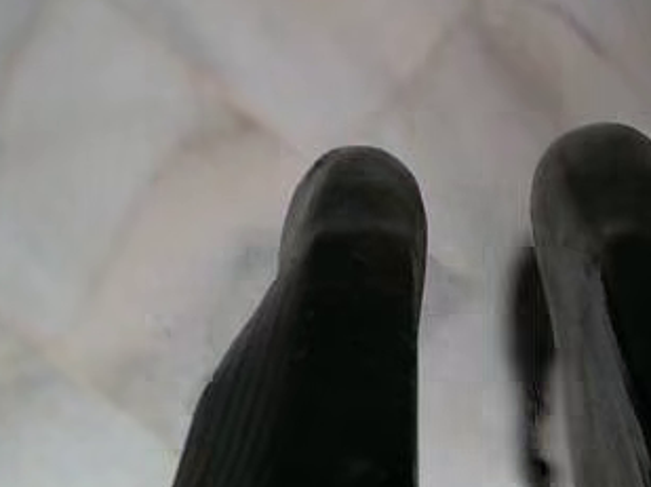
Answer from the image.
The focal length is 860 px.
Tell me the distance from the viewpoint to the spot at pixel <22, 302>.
72.8 cm

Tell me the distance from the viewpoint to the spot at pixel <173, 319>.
70.4 cm

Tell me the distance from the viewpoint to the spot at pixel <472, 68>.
64.0 cm

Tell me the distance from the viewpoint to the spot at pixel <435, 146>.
65.2 cm

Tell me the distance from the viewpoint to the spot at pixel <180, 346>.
70.5 cm

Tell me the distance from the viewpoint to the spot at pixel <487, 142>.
64.4 cm

